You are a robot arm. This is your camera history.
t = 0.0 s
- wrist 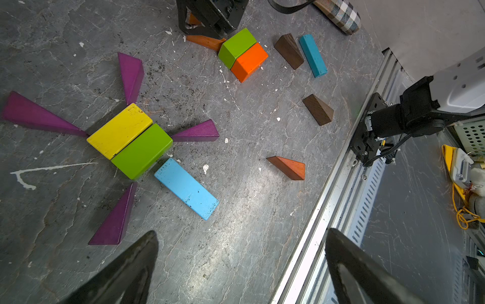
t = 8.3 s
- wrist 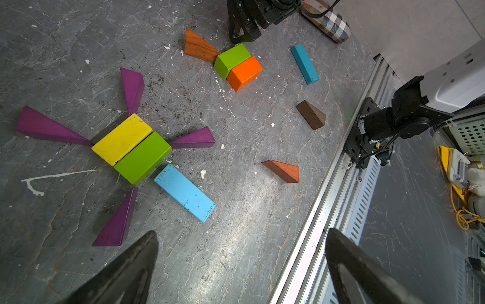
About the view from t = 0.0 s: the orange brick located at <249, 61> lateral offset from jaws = 1.4 cm right
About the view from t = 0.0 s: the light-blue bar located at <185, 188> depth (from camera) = 21.7 cm
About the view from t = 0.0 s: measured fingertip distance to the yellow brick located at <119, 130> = 17.6 cm
